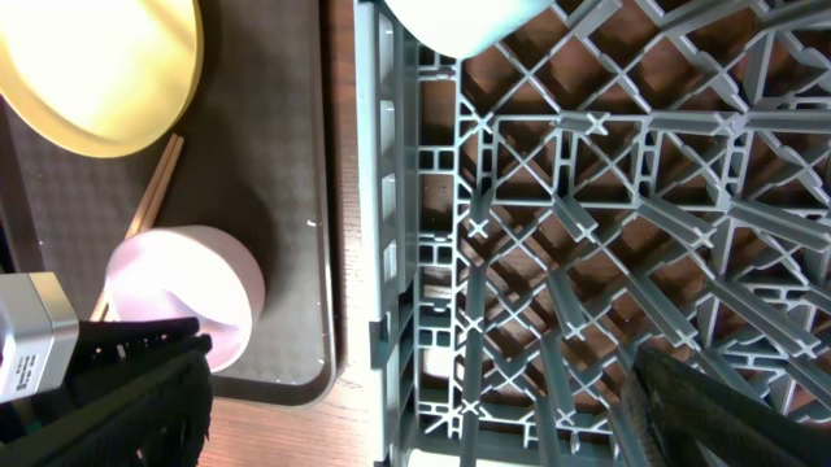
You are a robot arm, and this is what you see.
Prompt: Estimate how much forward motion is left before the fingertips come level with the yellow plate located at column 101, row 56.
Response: 27.2 cm

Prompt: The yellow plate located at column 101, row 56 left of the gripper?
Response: yes

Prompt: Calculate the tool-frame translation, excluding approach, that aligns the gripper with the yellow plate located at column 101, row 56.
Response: left by 23.8 cm / up by 6.1 cm

